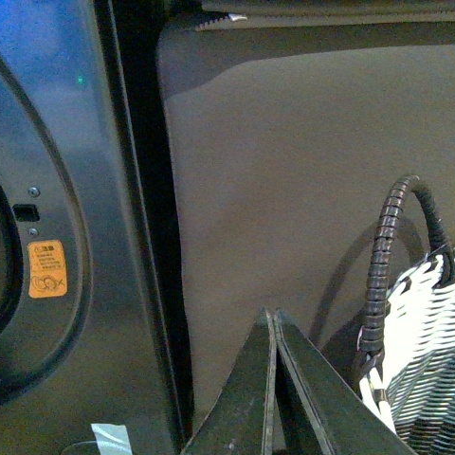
### How much jaw opening does the orange sticker require?
A: 24 mm
B: 36 mm
B

### Between the grey cabinet and the orange sticker, which is further from where the shot was taken?
A: the grey cabinet
B: the orange sticker
B

### Along the viewing direction, how far away is the washing machine?
A: 176 mm
B: 303 mm
B

